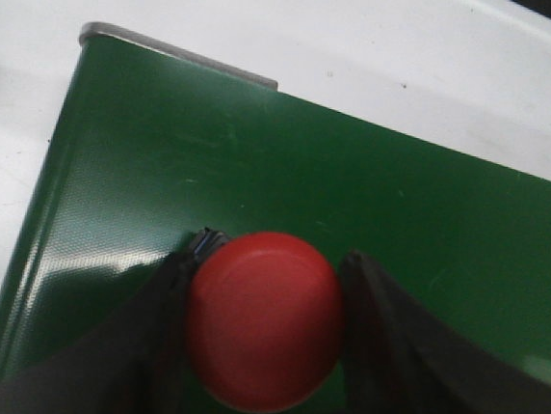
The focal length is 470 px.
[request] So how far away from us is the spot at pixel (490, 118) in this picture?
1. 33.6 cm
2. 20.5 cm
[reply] 1.
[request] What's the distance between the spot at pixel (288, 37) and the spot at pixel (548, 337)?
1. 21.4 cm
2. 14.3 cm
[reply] 1.
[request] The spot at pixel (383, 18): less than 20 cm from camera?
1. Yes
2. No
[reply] 2.
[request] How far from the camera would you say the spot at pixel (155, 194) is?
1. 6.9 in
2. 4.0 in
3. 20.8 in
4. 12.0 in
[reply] 1.
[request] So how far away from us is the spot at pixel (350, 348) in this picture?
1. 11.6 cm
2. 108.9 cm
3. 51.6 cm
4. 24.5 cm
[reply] 1.
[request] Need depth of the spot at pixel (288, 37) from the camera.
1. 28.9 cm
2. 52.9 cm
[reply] 1.
